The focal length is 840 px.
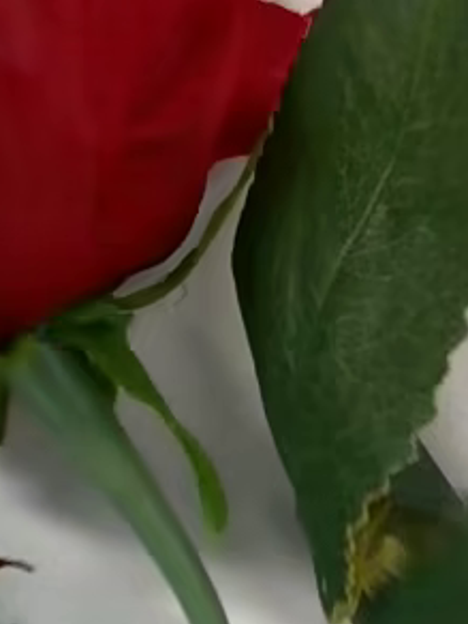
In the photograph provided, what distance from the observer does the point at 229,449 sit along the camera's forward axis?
0.415 ft

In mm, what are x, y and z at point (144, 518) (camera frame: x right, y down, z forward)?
(-13, 31, 127)

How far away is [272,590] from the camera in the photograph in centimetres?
12.8

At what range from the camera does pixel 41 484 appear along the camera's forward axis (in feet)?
0.448

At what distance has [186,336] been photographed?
0.413 feet

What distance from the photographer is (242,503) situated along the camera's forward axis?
0.417 feet

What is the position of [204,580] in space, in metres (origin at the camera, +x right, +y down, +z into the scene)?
(-0.005, 0.041, 0.128)

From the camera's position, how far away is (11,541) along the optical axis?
14.0 centimetres

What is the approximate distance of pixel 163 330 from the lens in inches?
5.00

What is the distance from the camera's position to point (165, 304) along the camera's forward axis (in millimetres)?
126

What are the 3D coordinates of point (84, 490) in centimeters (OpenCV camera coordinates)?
(-2.4, 2.9, 13.5)

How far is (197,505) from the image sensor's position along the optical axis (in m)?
0.129
